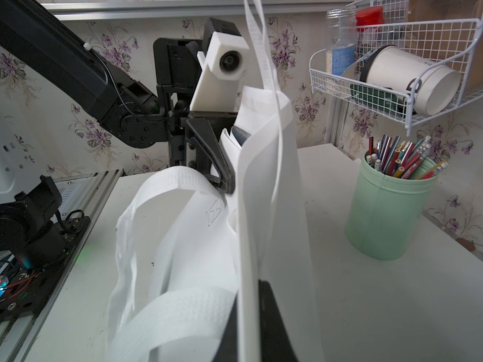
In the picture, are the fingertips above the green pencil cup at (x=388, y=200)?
No.
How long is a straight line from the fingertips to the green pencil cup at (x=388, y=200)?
The green pencil cup at (x=388, y=200) is 30.4 centimeters away.
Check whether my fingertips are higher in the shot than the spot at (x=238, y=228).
No.
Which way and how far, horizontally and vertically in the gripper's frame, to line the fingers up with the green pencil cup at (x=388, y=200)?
In gripper coordinates, pointing the fingers straight at the green pencil cup at (x=388, y=200) calls for a shift of 20.4 centimeters to the right and 9.1 centimeters down.
